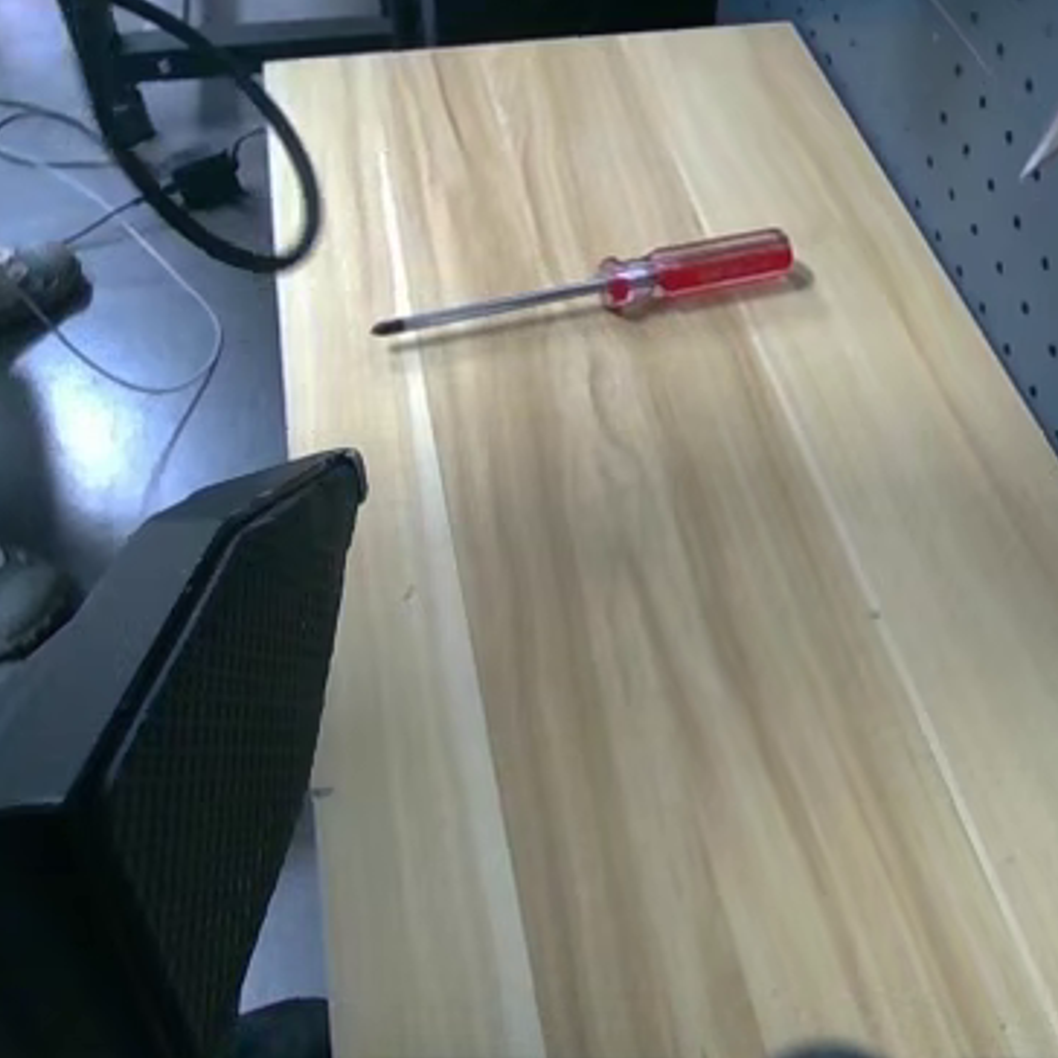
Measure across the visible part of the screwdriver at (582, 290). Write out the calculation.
Real span ~ 17.5 cm
Endpoints: (373, 333), (792, 249)
Span in pixels = sqrt((792 - 373)**2 + (333 - 249)**2) = 427 px
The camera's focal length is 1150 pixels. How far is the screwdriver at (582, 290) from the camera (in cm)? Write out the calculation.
Distance = focal length * real span / span in pixels = 1150 * 17.5 / 427 = 47.1 cm
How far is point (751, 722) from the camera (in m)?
0.357
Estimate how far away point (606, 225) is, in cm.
50.8
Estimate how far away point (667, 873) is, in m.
0.326
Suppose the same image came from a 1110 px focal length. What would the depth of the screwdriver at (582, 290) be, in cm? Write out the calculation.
Distance = focal length * real span / span in pixels = 1110 * 17.5 / 427 = 45.5 cm
